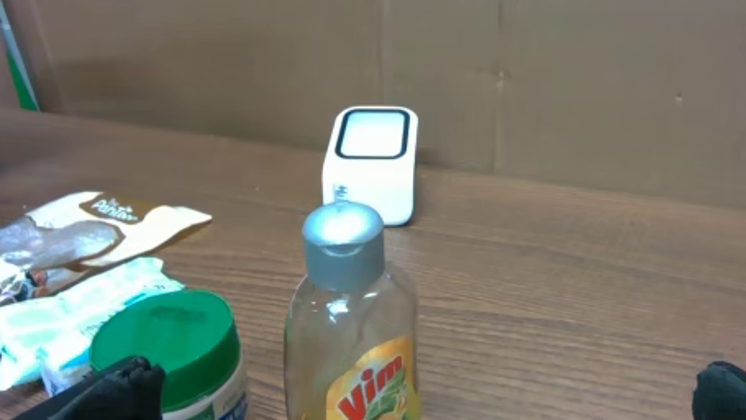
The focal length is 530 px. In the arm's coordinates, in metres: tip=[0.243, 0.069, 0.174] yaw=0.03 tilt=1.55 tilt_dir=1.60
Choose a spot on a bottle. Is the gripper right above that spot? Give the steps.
Bottle: at (353, 399)
Where the gripper would land: below the picture
Error right in the picture ≈ -0.034 m
Error up in the picture ≈ 0.085 m
Picture right, in the arm's axes = (cos(yaw), sin(yaw)) = (cos(0.03), sin(0.03)) = (1.000, 0.030)
Picture up, in the arm's axes = (-sin(yaw), cos(yaw)) = (-0.030, 1.000)
Move = error right · picture right + error up · picture up = -0.034 · (1.000, 0.030) + 0.085 · (-0.030, 1.000) = (-0.037, 0.084) m
Target = tip + move = (0.243, 0.069) + (-0.037, 0.084) = (0.206, 0.153) m
Length of the move = √((-0.037)² + 0.084²) = 0.092 m
Lined up (within 0.02 m)? 0.092 ≥ 0.02, so no
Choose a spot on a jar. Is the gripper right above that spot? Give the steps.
Jar: at (174, 330)
Where the gripper would land: below the picture
Error right in the picture ≈ -0.131 m
Error up in the picture ≈ 0.135 m
Picture right, in the arm's axes = (cos(yaw), sin(yaw)) = (cos(0.03), sin(0.03)) = (1.000, 0.030)
Picture up, in the arm's axes = (-sin(yaw), cos(yaw)) = (-0.030, 1.000)
Move = error right · picture right + error up · picture up = -0.131 · (1.000, 0.030) + 0.135 · (-0.030, 1.000) = (-0.135, 0.131) m
Target = tip + move = (0.243, 0.069) + (-0.135, 0.131) = (0.108, 0.200) m
Length of the move = √((-0.135)² + 0.131²) = 0.188 m
Lined up (within 0.02 m)? 0.188 ≥ 0.02, so no
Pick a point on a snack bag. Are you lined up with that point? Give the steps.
Snack bag: at (7, 266)
Where the gripper would land: below the picture
Error right in the picture ≈ -0.323 m
Error up in the picture ≈ 0.258 m
Picture right, in the arm's axes = (cos(yaw), sin(yaw)) = (cos(0.03), sin(0.03)) = (1.000, 0.030)
Picture up, in the arm's axes = (-sin(yaw), cos(yaw)) = (-0.030, 1.000)
Move = error right · picture right + error up · picture up = -0.323 · (1.000, 0.030) + 0.258 · (-0.030, 1.000) = (-0.331, 0.248) m
Target = tip + move = (0.243, 0.069) + (-0.331, 0.248) = (-0.088, 0.317) m
Length of the move = √((-0.331)² + 0.248²) = 0.414 m
Lined up (within 0.02 m)? 0.414 ≥ 0.02, so no
